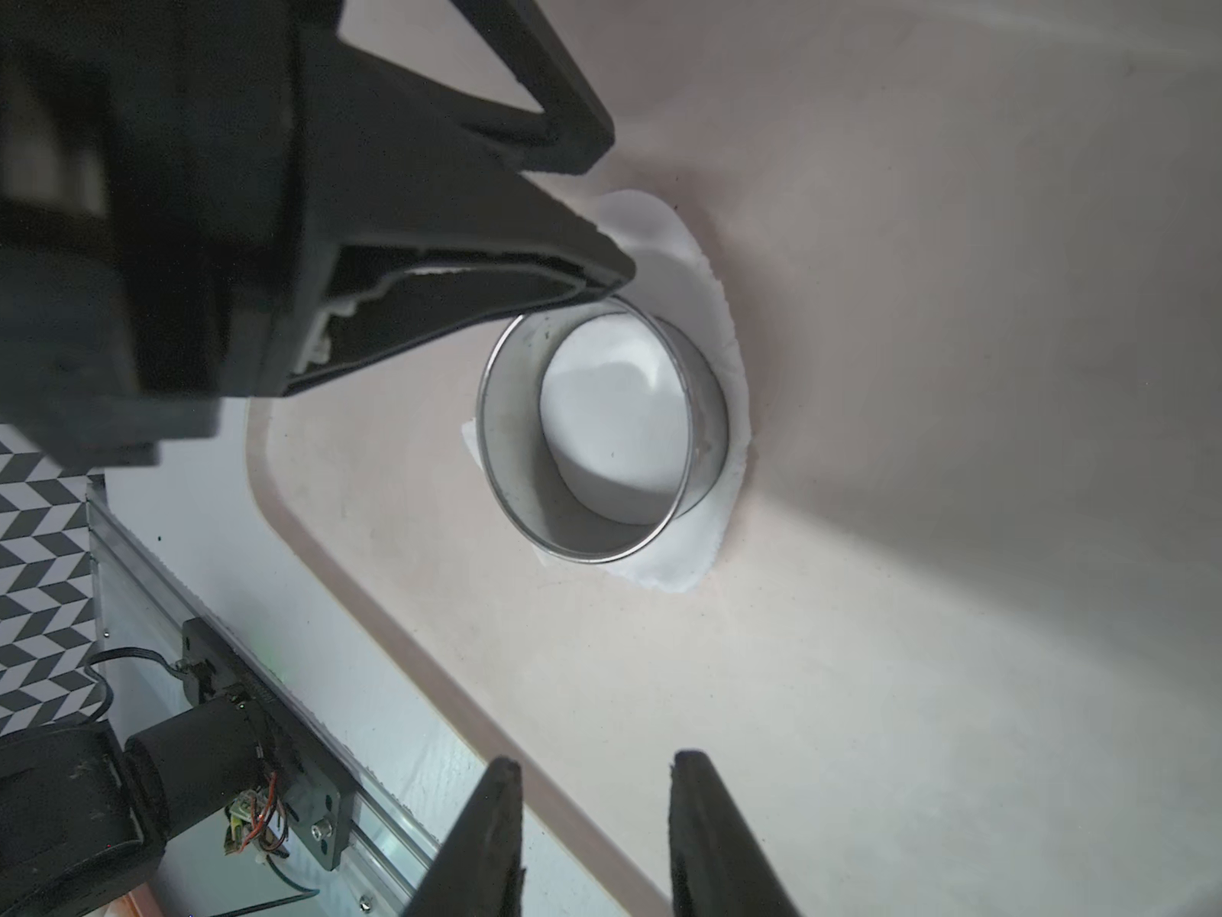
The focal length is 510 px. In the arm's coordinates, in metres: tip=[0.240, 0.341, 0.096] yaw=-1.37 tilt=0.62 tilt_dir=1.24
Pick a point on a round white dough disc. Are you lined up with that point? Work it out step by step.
Round white dough disc: at (619, 422)
Spot straight below the gripper: (700, 607)
Error right in the image ≈ -0.026 m
Error up in the image ≈ 0.054 m
Image right, in the arm's axes = (cos(yaw), sin(yaw)) = (cos(-1.37), sin(-1.37)) = (0.199, -0.980)
Image up, in the arm's axes = (-sin(yaw), cos(yaw)) = (0.980, 0.199)
Move = error right · image right + error up · image up = -0.026 · (0.199, -0.980) + 0.054 · (0.980, 0.199) = (0.048, 0.036) m
Target = tip + move = (0.240, 0.341) + (0.048, 0.036) = (0.288, 0.377) m
Length of the move = √(0.048² + 0.036²) = 0.060 m
Lined up (within 0.02 m)? 0.060 ≥ 0.02, so no
